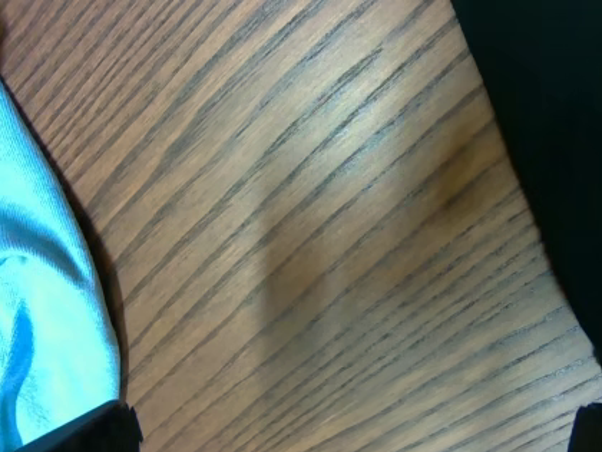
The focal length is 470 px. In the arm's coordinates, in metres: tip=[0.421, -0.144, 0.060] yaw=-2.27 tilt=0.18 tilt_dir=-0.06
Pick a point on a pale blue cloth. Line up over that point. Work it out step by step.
Pale blue cloth: at (9, 352)
Going straight down, the gripper lands at: (375, 304)
Offset right in the image ≈ -0.146 m
Offset up in the image ≈ -0.029 m
Image right, in the arm's axes = (cos(yaw), sin(yaw)) = (cos(-2.27), sin(-2.27)) = (-0.644, -0.765)
Image up, in the arm's axes = (-sin(yaw), cos(yaw)) = (0.765, -0.644)
Move = offset right · image right + offset up · image up = -0.146 · (-0.644, -0.765) + (-0.029) · (0.765, -0.644) = (0.072, 0.130) m
Target = tip + move = (0.421, -0.144) + (0.072, 0.130) = (0.493, -0.014) m
Length of the move = √(0.072² + 0.130²) = 0.149 m
Already lined up (within 0.02 m)? 0.149 ≥ 0.02, so no
